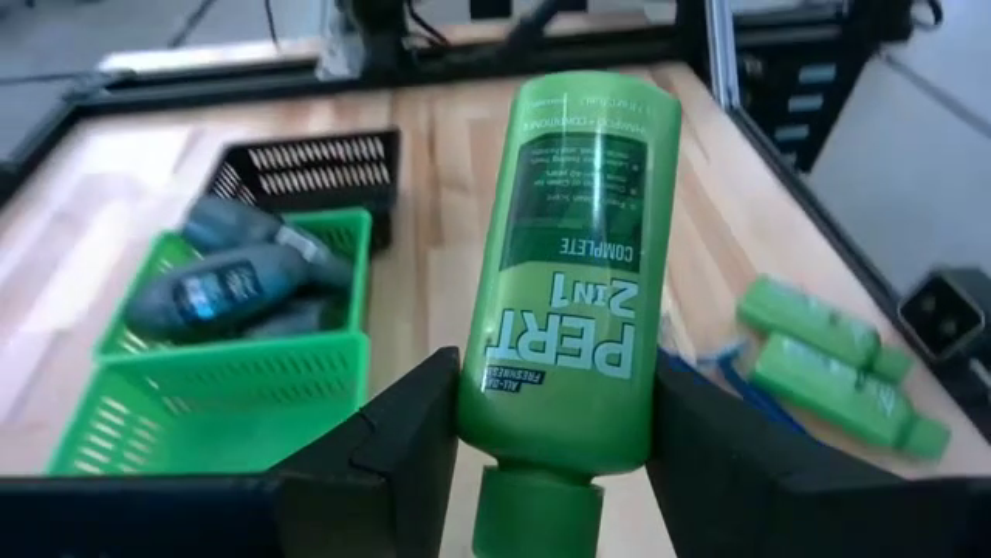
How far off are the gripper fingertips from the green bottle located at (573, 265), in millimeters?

Looks like 29 millimeters.

